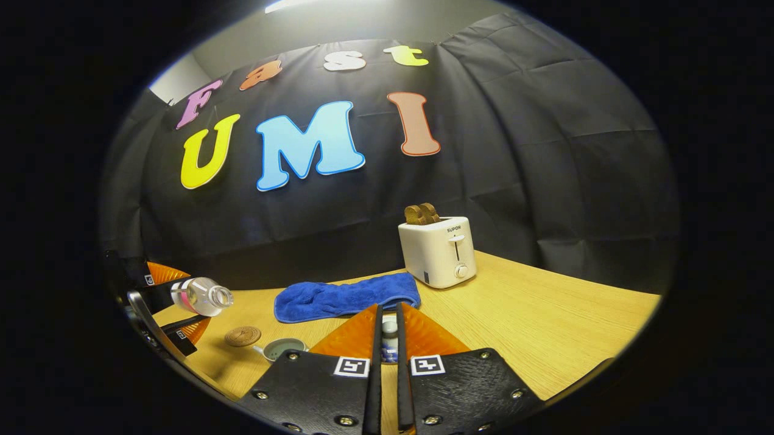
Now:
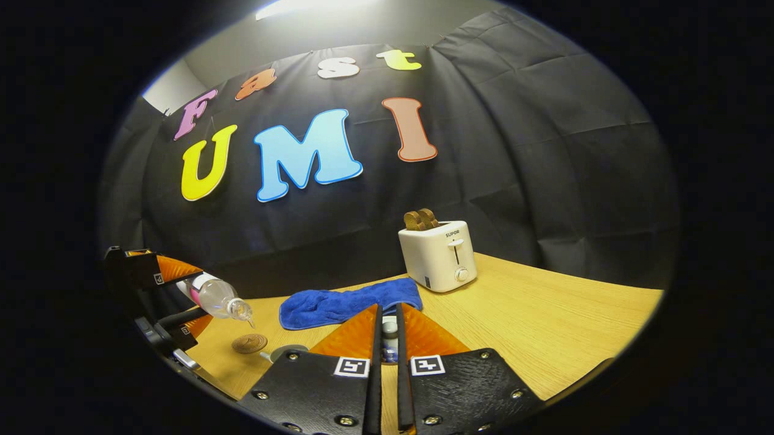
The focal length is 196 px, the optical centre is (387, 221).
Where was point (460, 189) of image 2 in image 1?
[461, 185]
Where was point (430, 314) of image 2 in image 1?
[428, 310]
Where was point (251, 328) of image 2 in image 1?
[244, 321]
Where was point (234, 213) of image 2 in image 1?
[232, 202]
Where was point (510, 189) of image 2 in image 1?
[511, 188]
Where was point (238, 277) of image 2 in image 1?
[234, 267]
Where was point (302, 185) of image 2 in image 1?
[303, 175]
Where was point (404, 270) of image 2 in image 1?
[403, 264]
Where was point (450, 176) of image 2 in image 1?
[452, 172]
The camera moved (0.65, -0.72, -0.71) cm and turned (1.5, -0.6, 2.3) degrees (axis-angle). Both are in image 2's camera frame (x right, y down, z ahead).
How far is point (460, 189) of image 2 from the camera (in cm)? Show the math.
Same point in image 1: (461, 185)
Lens distortion: too large to triangulate
Estimated depth ≈ 72.7 cm
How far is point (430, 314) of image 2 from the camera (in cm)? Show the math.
Same point in image 1: (428, 310)
Lens distortion: too large to triangulate
Estimated depth ≈ 33.8 cm
